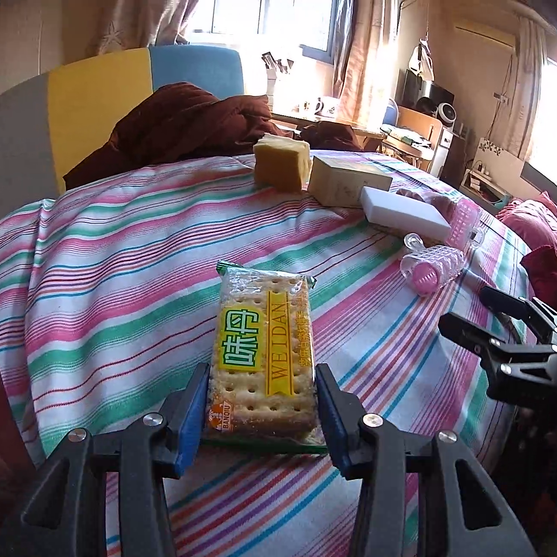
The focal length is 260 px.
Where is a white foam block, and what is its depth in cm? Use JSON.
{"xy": [387, 209], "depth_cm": 22.7}
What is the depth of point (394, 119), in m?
1.54
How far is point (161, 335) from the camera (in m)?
0.14
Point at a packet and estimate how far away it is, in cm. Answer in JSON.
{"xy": [261, 385], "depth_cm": 10.5}
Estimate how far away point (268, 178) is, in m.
0.32
